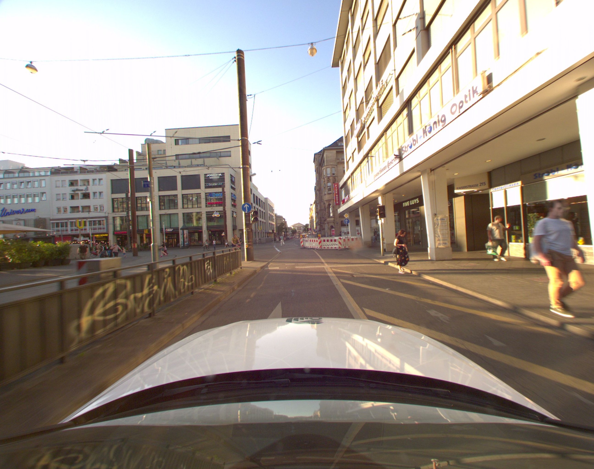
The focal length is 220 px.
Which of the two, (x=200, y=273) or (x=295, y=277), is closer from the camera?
(x=200, y=273)

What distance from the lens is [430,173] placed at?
32.9 feet

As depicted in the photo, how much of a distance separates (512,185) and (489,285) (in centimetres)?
720

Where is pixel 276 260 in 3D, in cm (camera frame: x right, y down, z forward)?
(-151, 165, 1354)

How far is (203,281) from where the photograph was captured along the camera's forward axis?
19.7 feet

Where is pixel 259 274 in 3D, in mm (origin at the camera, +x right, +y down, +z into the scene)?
(-1649, 1604, 8818)

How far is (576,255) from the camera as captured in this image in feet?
11.7

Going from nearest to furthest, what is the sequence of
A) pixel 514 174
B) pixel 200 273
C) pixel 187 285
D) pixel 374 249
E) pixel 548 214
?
pixel 548 214 → pixel 187 285 → pixel 200 273 → pixel 514 174 → pixel 374 249

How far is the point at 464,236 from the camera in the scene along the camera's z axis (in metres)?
12.9

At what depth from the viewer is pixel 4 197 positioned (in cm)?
5275

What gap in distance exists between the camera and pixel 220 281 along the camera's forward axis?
6939 millimetres

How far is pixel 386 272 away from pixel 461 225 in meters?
8.14

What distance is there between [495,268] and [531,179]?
15.3ft

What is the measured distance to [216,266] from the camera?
682 centimetres

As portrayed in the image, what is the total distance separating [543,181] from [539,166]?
636mm

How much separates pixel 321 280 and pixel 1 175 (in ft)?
299

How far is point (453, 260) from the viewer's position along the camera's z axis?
9.64 m

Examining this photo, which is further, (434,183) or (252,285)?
(434,183)

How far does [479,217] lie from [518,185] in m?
3.45

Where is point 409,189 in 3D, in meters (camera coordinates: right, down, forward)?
(7.36, -2.90, 15.12)

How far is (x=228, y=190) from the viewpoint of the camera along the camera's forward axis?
51620 millimetres

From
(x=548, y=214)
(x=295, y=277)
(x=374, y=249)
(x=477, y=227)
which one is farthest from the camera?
(x=374, y=249)

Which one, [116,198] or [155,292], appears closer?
[155,292]
